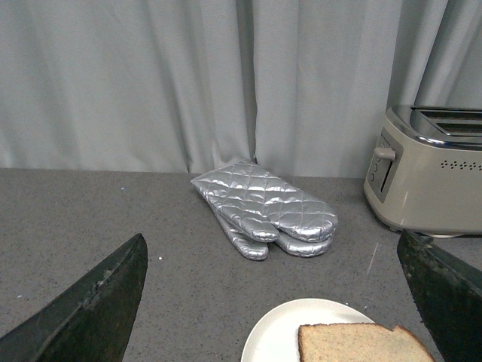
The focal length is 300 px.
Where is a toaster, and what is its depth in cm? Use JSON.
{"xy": [422, 186], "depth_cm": 47.0}
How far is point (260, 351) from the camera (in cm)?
34.8
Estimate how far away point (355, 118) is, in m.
0.606
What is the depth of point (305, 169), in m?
0.687
